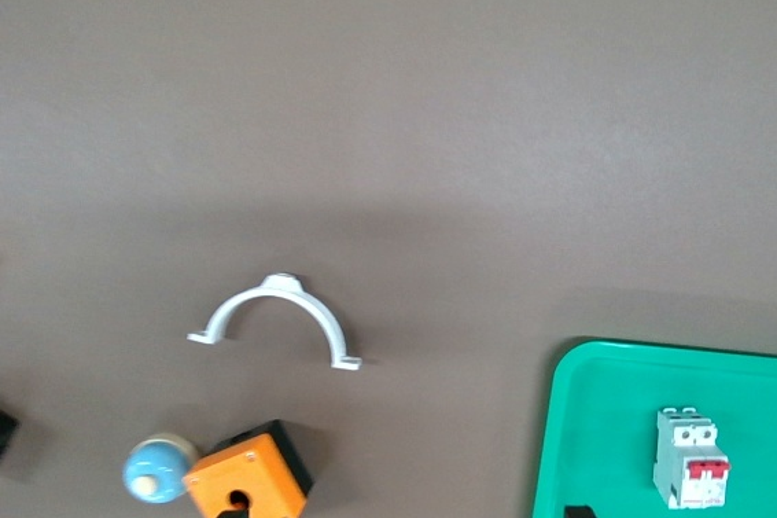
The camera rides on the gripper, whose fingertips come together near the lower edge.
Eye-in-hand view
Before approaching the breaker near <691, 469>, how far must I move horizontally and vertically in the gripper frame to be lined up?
Move the gripper 21.3 cm right and 8.7 cm down.

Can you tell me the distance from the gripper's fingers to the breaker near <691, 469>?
34.0 cm from the fingertips.

